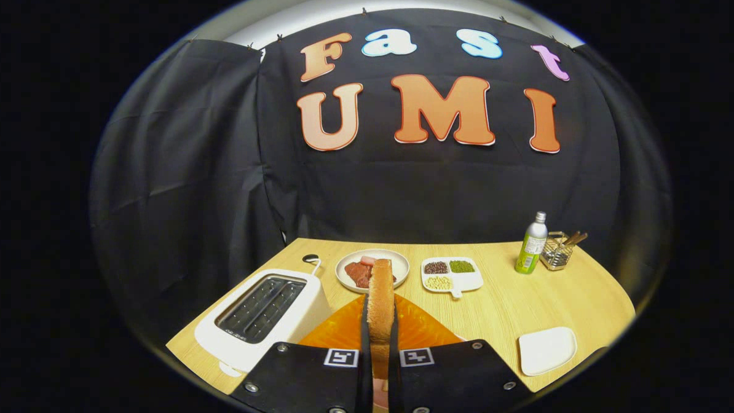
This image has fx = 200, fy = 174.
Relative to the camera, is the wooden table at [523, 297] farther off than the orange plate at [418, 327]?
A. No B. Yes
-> B.
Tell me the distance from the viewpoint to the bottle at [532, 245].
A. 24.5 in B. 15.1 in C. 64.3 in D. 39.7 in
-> B.
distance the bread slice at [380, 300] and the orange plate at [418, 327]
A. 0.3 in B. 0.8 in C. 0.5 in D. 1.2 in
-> D.
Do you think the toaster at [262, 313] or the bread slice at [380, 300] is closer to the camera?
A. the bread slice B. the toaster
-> A.
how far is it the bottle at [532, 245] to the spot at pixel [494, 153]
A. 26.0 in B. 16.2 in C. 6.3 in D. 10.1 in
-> B.
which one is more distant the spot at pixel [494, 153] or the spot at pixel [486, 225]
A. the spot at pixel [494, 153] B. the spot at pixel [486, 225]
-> B.
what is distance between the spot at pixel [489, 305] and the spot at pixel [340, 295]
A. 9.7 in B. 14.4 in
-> B.
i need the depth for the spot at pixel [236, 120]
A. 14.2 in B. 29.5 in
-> B.
